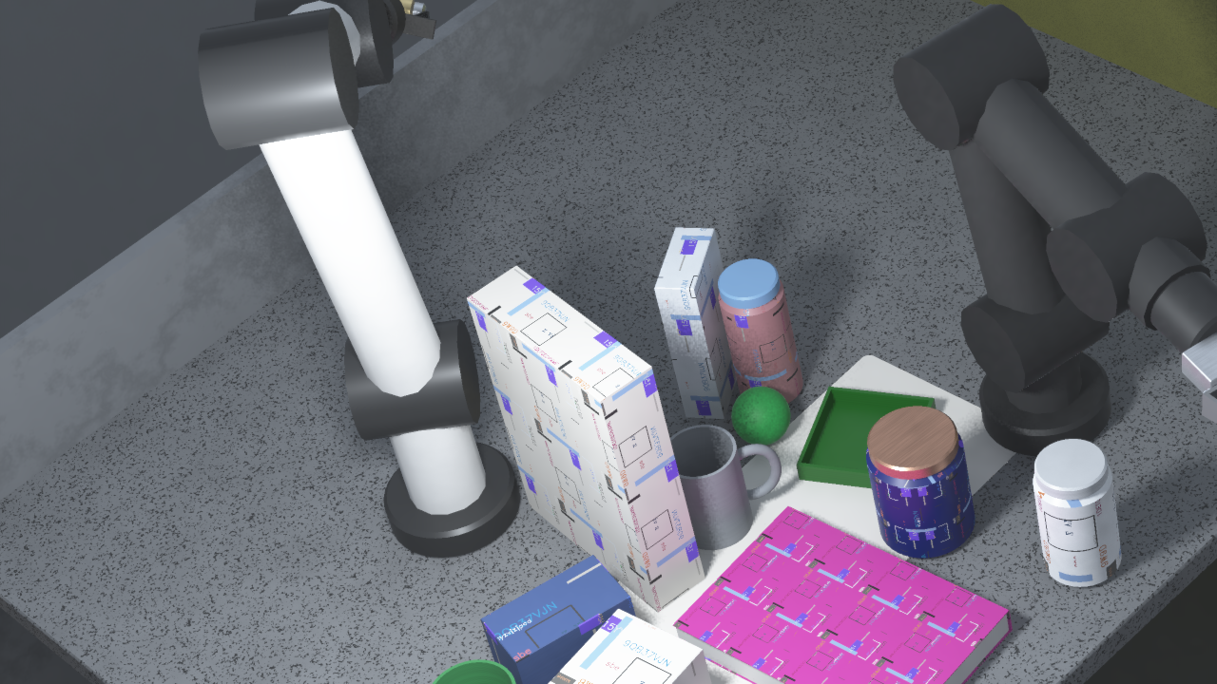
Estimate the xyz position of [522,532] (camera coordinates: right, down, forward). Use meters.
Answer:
(-0.082, 0.182, 2.876)

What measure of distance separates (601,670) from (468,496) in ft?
0.966

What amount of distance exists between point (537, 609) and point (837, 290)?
0.537m

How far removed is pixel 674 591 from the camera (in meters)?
2.766

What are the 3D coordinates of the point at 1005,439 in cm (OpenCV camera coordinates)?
(37.1, 9.1, 281.8)

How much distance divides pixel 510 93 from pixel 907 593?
887mm

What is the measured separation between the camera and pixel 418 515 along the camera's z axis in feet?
9.413

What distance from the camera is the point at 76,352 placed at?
3.040 m

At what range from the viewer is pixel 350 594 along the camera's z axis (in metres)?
2.860

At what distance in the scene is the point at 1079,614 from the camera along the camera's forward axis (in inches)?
105.07

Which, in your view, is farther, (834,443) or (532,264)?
(532,264)

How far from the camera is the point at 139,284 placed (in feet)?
10.042

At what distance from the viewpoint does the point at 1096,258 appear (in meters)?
2.532

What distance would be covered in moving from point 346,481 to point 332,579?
0.427ft

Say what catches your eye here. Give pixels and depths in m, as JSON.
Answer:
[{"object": "mug", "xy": [719, 484], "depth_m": 2.756}, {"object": "box", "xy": [696, 322], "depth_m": 2.849}]

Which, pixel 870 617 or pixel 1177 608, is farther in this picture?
pixel 1177 608

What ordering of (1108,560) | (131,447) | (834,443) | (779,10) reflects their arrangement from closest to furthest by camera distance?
(1108,560) < (834,443) < (131,447) < (779,10)

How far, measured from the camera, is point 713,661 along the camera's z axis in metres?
2.709
